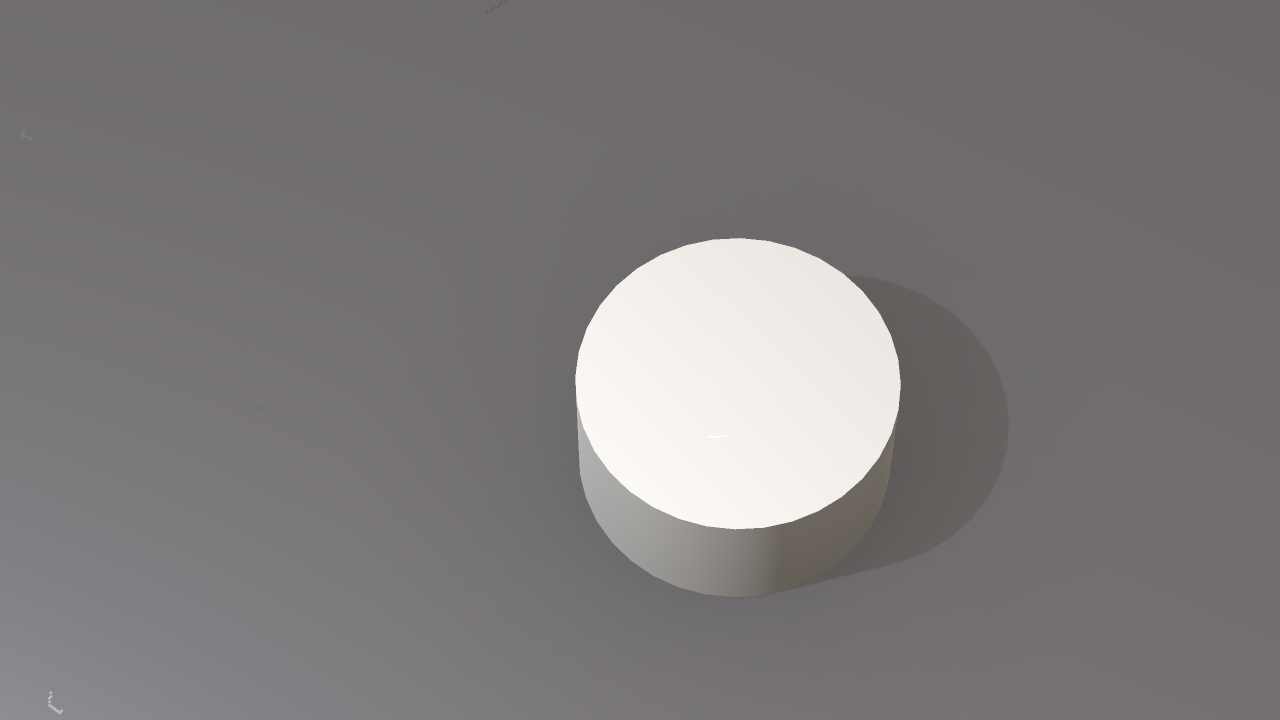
<question>How far is the cap located at column 736, row 416 from where the picture was taken? [centimeters] Return JSON.</question>
<answer>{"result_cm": 56.8}</answer>
<question>What's the depth of the point at column 826, row 41 in this frame? [centimeters] Return JSON.</question>
<answer>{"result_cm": 63.2}</answer>
<question>Quick one: depth of the point at column 849, row 545? [centimeters] Return JSON.</question>
<answer>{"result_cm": 58.4}</answer>
<question>Camera-to-point at column 823, row 347 range? [centimeters] Return JSON.</question>
<answer>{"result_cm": 57.3}</answer>
<question>what is distance of the point at column 637, row 563 to the camera
[centimeters] Return JSON.</question>
<answer>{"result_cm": 58.5}</answer>
